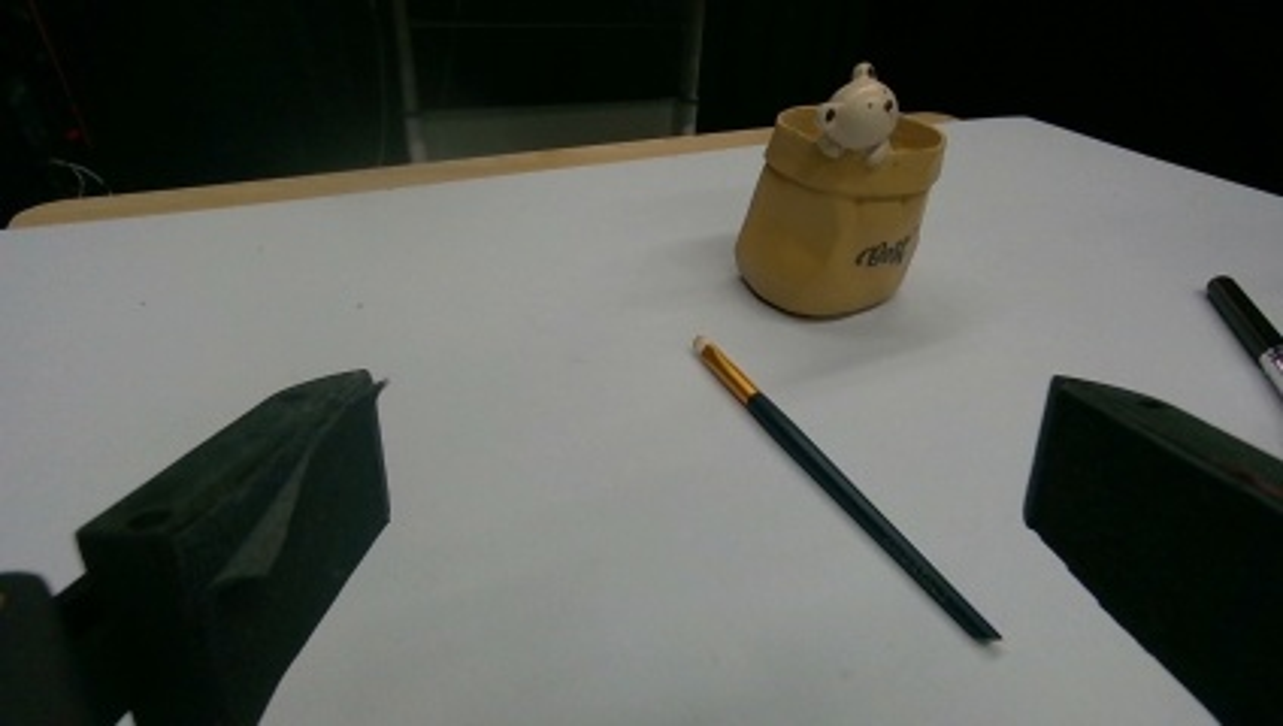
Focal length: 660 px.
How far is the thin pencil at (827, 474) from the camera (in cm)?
22.9
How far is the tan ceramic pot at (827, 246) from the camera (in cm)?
29.2
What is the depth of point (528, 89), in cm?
168.4
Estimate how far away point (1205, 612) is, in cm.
6.5
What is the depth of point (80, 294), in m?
0.279
